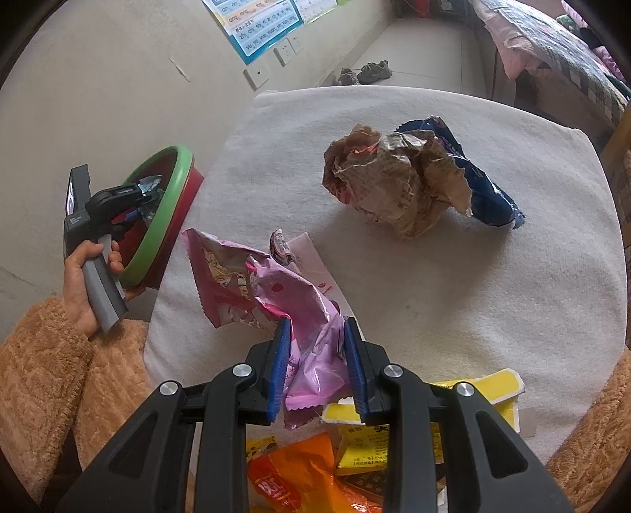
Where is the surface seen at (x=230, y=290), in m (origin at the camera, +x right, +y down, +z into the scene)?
(-0.052, 0.014, 0.140)

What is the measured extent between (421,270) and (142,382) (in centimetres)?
30.5

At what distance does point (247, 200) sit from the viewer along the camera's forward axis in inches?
9.54

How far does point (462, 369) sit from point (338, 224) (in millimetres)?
151

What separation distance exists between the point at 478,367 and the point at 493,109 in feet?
0.923

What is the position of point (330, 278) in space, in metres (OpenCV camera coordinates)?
(0.011, 0.010, 0.189)

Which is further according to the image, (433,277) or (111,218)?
(111,218)

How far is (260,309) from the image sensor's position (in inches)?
5.26

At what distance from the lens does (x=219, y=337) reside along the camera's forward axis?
0.204 m

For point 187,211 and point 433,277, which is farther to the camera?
point 187,211

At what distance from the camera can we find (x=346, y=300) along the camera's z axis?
7.09 inches

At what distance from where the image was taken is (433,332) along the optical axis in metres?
0.153

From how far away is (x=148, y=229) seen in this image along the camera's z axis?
0.227 metres

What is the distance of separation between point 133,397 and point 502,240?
37.7 centimetres

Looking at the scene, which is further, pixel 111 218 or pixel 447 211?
pixel 111 218

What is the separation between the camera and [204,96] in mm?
473

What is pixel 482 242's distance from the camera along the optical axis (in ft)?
0.520
